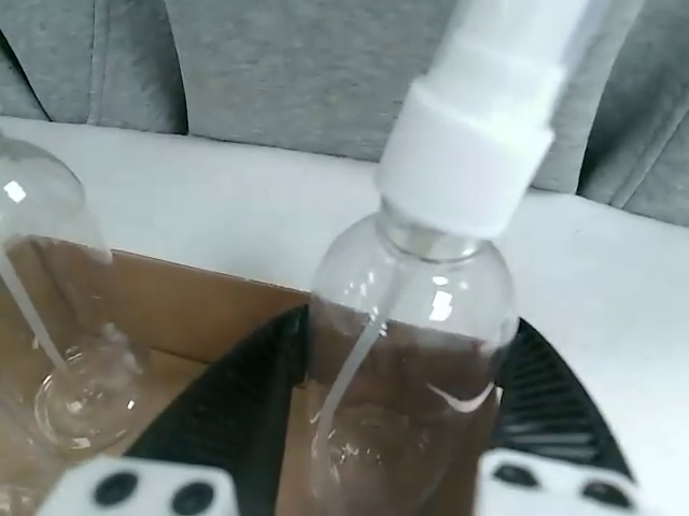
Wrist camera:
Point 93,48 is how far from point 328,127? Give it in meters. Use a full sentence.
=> distance from point 328,127 to point 93,48 is roughly 0.132m
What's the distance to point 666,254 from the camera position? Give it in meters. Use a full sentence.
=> Judging by eye, point 666,254 is 0.258m from the camera.
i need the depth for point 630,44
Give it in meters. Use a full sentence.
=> The depth of point 630,44 is 0.203m.
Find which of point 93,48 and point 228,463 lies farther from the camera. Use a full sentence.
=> Of point 93,48 and point 228,463, the one sitting further away is point 93,48.
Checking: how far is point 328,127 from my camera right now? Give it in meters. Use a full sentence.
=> Point 328,127 has a depth from the camera of 0.279m.
